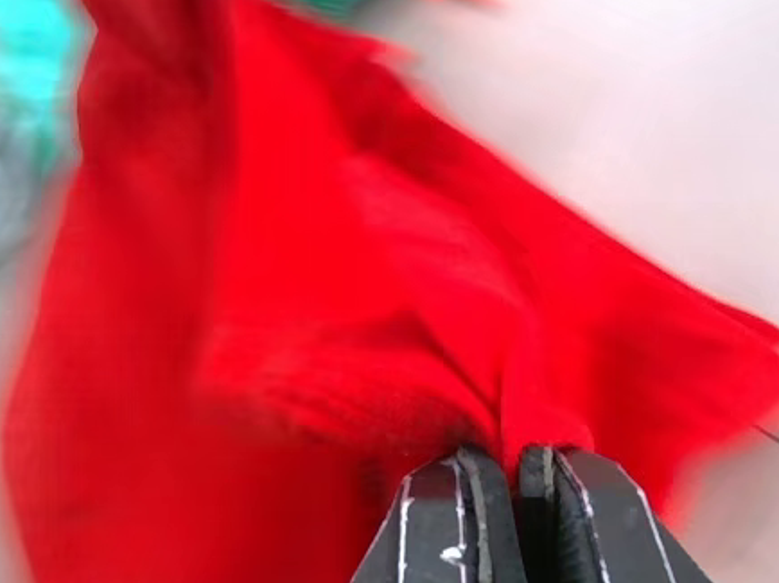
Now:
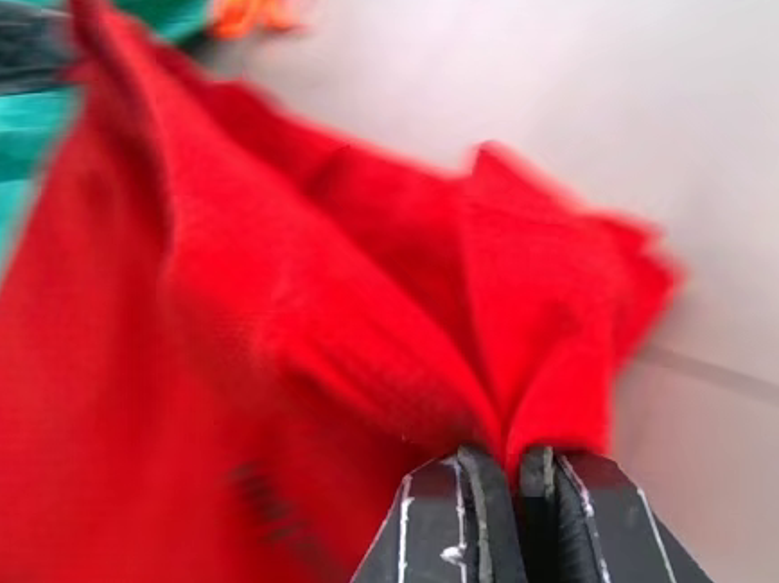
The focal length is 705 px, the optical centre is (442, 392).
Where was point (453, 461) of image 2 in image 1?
on the gripper
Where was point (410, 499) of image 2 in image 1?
on the gripper
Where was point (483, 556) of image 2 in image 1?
on the gripper
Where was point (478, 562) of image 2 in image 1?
on the gripper
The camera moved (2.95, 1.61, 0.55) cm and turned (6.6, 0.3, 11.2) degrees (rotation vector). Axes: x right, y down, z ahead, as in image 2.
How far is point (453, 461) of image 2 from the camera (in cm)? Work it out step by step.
Same point in image 1: it moves with the camera, so can't triangulate
Estimated depth ≈ 8.3 cm
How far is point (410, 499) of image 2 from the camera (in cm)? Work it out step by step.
Same point in image 1: it moves with the camera, so can't triangulate
Estimated depth ≈ 7.5 cm
